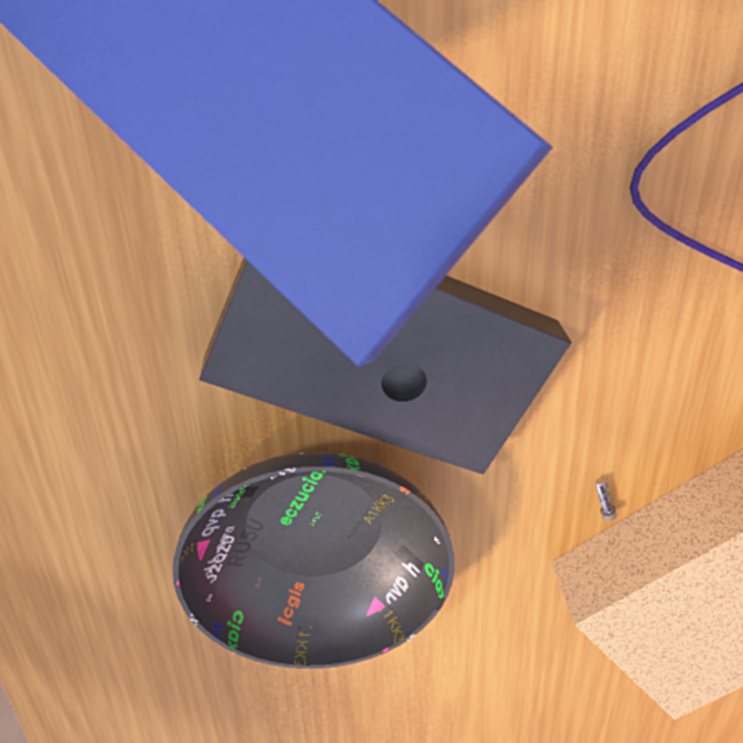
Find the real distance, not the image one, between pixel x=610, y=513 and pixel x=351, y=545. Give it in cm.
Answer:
about 12.8cm
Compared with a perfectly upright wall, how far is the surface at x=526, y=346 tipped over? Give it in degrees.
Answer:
about 90 degrees
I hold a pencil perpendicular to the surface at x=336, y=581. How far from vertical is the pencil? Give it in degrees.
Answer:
about 26 degrees
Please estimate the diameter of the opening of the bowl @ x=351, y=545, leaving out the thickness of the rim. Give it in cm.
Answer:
about 12.2cm
